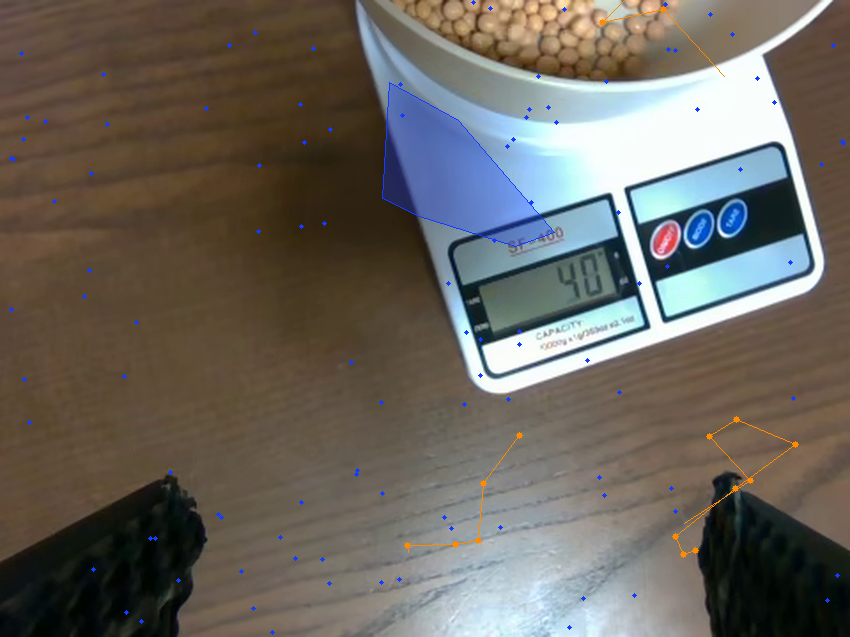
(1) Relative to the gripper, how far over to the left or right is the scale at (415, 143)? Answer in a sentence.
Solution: With respect to the gripper tips, the lateral displacement of the scale at (415, 143) is 1.5 cm left.
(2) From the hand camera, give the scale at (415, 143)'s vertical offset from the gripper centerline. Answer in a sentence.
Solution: In the gripper's frame, the scale at (415, 143) sits relative to its pointing line, up or down, at 3.6 cm up.
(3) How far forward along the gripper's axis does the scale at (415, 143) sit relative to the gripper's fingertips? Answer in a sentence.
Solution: Ignoring sideways offset, the scale at (415, 143) is ahead of the fingertips along the approach axis by 15.6 cm.
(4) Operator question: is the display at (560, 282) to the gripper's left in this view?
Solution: no
